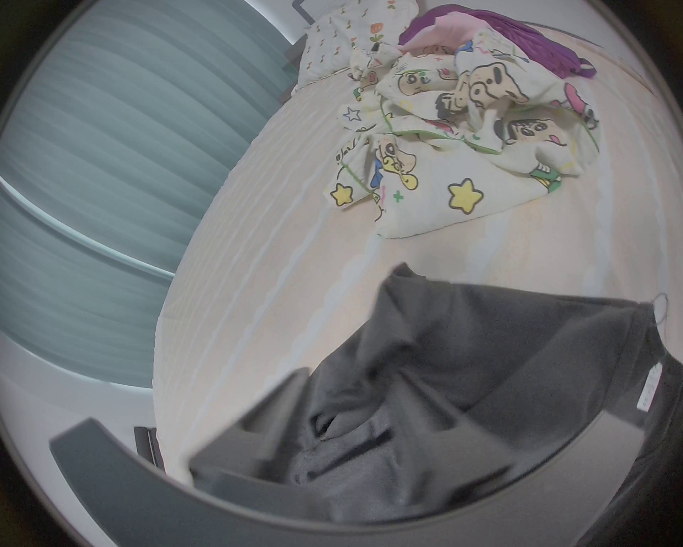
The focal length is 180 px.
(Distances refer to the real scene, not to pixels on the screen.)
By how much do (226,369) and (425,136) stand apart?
0.349m

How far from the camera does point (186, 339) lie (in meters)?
0.360

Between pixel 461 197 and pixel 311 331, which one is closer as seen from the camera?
pixel 461 197

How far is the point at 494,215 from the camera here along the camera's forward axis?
100mm

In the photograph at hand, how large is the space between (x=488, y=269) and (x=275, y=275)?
8.17 inches

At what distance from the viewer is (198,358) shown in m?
0.286

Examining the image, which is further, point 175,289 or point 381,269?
point 175,289

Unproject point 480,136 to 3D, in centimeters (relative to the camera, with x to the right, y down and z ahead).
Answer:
(9.8, -9.6, 9.1)

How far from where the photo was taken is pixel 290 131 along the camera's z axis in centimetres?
42.0

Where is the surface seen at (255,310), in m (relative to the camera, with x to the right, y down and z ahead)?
(-0.106, 0.046, 0.215)

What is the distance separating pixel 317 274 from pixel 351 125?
23.4cm

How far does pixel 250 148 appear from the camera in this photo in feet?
2.319

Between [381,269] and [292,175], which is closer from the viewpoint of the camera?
[381,269]

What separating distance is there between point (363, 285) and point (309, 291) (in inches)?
2.26

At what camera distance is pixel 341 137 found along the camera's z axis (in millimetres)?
246

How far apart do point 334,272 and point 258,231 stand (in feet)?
0.632

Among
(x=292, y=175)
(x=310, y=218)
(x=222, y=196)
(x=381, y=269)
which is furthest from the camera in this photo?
(x=222, y=196)

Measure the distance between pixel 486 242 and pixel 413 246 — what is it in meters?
0.051

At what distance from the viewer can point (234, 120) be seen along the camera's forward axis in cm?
83.6

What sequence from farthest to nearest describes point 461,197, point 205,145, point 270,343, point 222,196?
point 205,145
point 222,196
point 270,343
point 461,197

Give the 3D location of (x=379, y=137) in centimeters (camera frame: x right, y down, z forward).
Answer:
(2.9, -10.5, 12.1)

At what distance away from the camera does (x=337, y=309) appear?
0.149m

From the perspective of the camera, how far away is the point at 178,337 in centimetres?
41.8
